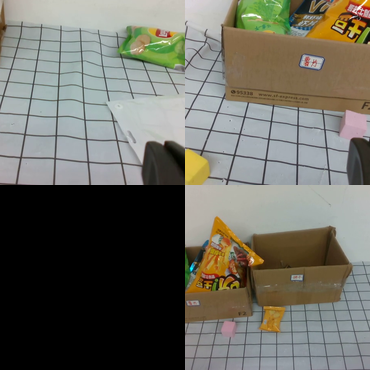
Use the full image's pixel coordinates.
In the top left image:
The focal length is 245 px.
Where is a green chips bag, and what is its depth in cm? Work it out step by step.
Location: (160, 45)
Edge pixels: (155, 64), (160, 29)
Span in the image = √((160 - 155)² + (64 - 29)²) = 35 px
Physical span ≈ 7.3 cm
Depth = focal length × physical span / span in the image = 245 × 7.3 / 35 = 51.1 cm
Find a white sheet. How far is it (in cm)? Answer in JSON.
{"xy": [162, 120], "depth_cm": 40.7}
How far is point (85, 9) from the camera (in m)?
0.541
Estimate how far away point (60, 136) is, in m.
0.351
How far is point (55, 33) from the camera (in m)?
0.546
